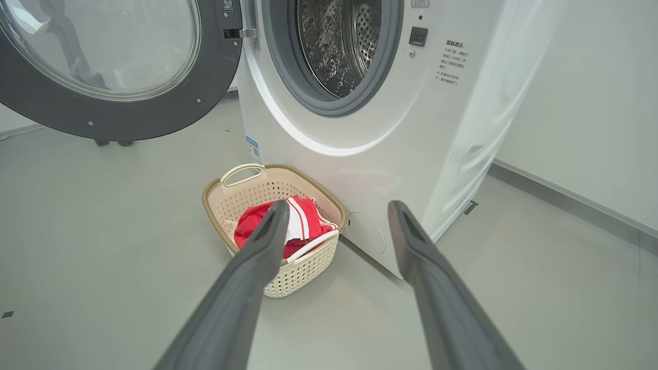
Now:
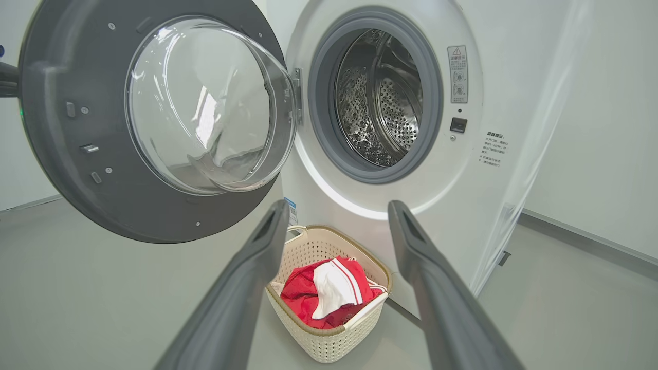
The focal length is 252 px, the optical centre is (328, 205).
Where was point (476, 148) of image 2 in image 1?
[434, 63]
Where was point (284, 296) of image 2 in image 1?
[236, 234]
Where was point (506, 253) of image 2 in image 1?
[473, 202]
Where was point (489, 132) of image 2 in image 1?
[448, 41]
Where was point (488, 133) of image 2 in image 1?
[447, 43]
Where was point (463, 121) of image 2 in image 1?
[424, 31]
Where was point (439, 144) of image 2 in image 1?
[398, 62]
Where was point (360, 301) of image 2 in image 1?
[306, 236]
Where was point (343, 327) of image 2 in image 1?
[286, 260]
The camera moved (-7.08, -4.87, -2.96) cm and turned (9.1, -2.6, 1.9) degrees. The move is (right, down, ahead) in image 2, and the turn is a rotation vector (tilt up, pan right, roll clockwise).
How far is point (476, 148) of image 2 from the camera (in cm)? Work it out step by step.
Same point in image 1: (434, 63)
Lens distortion: small
Corrected for the turn = (434, 63) rotated by (-9.1, 2.6, -1.9) degrees = (435, 106)
Disparity in y = 106 − 148 = -42 px
Pixels from centre = 106 − 205 = -99 px
Depth = (focal length × move down − pixels from centre × move ahead) / disparity = (252 × (-4.87) − (-99) × (-2.96)) / (-42) = (-1227.24 − 293.04) / (-42) = -1520.28 / (-42) = 36.2 cm
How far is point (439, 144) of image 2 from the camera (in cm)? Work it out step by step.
Same point in image 1: (398, 62)
Lens distortion: small
Corrected for the turn = (398, 62) rotated by (-9.1, 2.6, -1.9) degrees = (401, 107)
Disparity in x = 401 − 439 = -38 px
Pixels from centre = 401 − 328 = 73 px
Depth = (focal length × move right − pixels from centre × move ahead) / disparity = (252 × (-7.08) − 73 × (-2.96)) / (-38) = (-1784.16 − (-216.08)) / (-38) = -1568.08 / (-38) = 41.3 cm
